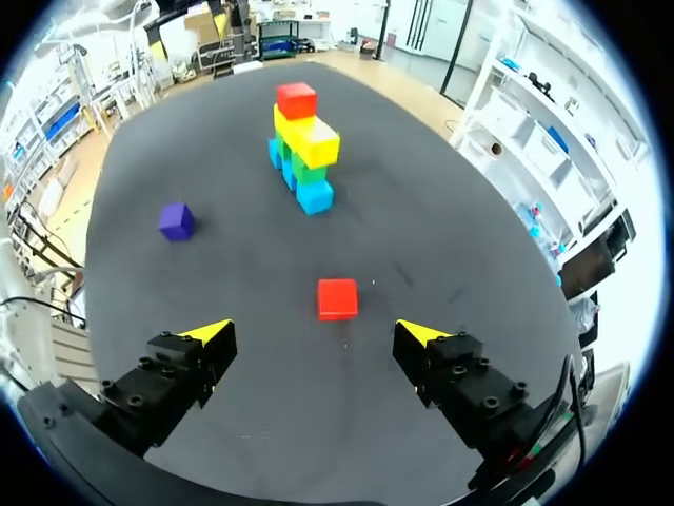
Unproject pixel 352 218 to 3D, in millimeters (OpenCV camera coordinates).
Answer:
(33, -30, 249)

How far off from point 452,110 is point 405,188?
3200mm

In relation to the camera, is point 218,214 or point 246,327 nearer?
point 246,327

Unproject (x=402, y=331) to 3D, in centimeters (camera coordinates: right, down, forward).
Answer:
(3.8, 4.1, 9.6)

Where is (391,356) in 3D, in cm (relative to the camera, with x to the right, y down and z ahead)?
(6.3, 10.2, 17.9)

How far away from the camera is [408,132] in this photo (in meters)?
0.36

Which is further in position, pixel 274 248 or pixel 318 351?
pixel 274 248

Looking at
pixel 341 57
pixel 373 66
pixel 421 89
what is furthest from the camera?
pixel 341 57

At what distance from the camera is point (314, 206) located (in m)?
0.24

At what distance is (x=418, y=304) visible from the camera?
0.21 meters

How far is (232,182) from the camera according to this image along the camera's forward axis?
0.26 meters

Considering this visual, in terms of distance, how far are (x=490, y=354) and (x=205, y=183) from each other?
415 mm

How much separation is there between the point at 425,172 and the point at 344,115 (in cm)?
18.7

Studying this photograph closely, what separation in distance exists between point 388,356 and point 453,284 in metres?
0.11

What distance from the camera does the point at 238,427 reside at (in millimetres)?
135

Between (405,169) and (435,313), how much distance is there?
0.693 ft

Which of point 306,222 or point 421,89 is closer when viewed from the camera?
point 306,222

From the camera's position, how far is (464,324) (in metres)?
0.20

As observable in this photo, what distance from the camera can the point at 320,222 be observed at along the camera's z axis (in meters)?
0.24

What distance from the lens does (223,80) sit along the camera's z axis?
465 mm

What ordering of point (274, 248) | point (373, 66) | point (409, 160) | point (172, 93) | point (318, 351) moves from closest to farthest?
1. point (318, 351)
2. point (274, 248)
3. point (409, 160)
4. point (172, 93)
5. point (373, 66)

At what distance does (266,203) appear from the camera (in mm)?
251

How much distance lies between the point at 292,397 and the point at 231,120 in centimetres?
43.1
